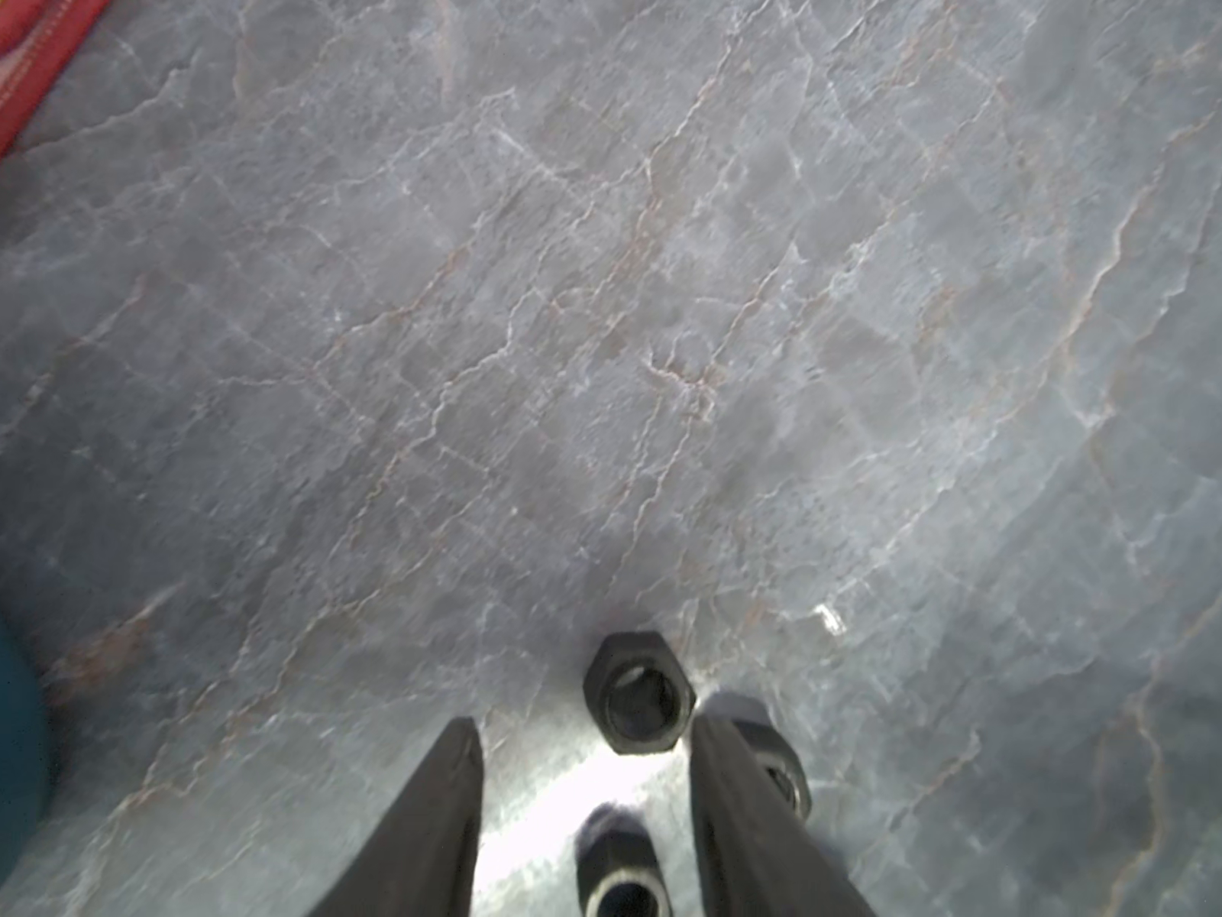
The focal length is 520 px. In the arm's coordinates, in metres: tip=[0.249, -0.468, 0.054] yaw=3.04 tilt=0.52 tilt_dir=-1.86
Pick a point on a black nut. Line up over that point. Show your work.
Black nut: pixel (637, 689)
Going straight down, the gripper lands at: (564, 668)
Error right in the image ≈ 0.018 m
Error up in the image ≈ -0.004 m
Image right, in the arm's axes = (cos(yaw), sin(yaw)) = (cos(3.04), sin(3.04)) = (-0.995, 0.101)
Image up, in the arm's axes = (-sin(yaw), cos(yaw)) = (-0.101, -0.995)
Move = error right · image right + error up · image up = 0.018 · (-0.995, 0.101) + (-0.004) · (-0.101, -0.995) = (-0.018, 0.006) m
Target = tip + move = (0.249, -0.468) + (-0.018, 0.006) = (0.231, -0.462) m
Distance to move = √((-0.018)² + 0.006²) = 0.019 m
Lined up before moving (within 0.02 m)? 0.019 < 0.02, so yes
